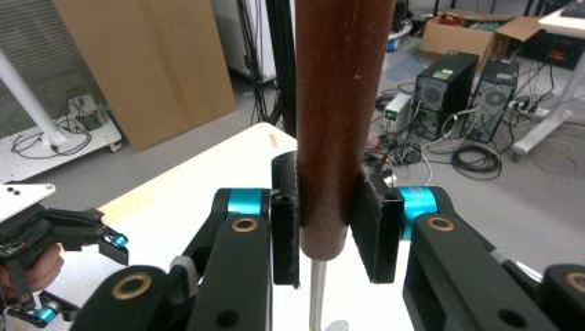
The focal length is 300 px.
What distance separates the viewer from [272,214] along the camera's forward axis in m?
0.076

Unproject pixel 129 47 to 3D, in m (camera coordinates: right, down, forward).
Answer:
(-0.877, -0.628, 1.596)

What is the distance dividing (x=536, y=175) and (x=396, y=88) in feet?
3.512

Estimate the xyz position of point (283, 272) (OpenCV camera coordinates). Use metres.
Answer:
(-0.003, 0.029, 0.081)

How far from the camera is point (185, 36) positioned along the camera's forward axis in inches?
68.67

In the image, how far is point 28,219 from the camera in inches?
12.17

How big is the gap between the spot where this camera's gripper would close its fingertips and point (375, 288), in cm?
36.2

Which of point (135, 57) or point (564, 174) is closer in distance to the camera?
point (564, 174)

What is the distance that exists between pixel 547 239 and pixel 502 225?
0.482ft

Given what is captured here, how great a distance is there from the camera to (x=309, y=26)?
0.205ft

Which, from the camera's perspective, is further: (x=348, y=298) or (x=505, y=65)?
(x=505, y=65)

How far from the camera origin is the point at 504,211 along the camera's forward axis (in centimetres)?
127.0

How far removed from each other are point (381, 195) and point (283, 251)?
0.098ft

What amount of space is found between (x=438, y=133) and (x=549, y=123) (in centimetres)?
55.9

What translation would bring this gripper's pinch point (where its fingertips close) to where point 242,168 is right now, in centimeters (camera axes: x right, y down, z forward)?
(-11.8, 0.3, 53.6)

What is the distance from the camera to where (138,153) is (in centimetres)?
188.6

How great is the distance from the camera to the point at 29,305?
0.273 meters

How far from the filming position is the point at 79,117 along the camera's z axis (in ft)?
6.378

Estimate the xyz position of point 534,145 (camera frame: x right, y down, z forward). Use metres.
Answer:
(1.191, -0.095, 1.465)

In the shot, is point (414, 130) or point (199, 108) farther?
point (199, 108)

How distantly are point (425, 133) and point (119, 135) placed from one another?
186.9 centimetres

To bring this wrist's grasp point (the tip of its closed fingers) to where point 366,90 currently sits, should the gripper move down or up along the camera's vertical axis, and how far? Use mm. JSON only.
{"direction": "up", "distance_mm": 24}

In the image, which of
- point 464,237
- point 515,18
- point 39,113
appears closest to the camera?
point 464,237

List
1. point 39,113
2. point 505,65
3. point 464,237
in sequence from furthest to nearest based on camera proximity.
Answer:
point 39,113 → point 505,65 → point 464,237

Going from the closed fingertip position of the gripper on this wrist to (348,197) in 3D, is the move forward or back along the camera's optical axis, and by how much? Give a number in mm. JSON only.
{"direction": "back", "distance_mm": 20}

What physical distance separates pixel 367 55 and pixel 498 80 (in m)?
1.727

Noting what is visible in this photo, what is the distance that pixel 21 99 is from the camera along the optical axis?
1.704 m
